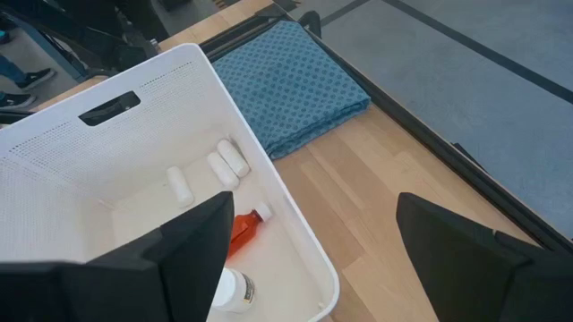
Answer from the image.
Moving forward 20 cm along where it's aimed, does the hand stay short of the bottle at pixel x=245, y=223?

yep

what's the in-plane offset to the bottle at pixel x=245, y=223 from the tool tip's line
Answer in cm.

left by 7.2, down by 19.5

